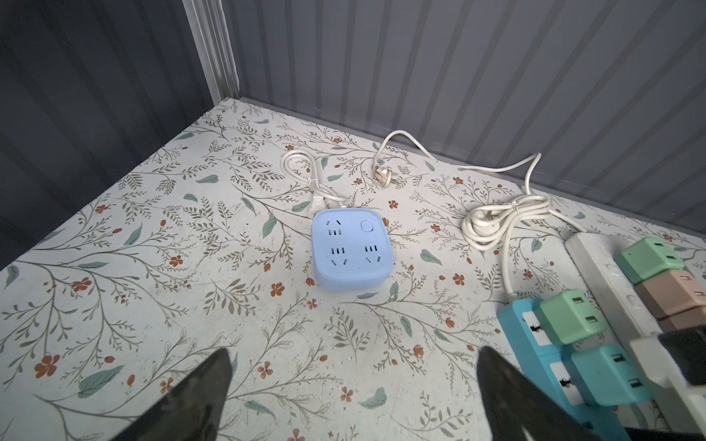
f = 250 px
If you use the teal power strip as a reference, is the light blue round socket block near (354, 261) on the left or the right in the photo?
left
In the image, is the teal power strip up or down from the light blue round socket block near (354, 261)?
down
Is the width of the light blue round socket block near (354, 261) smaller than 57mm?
No.
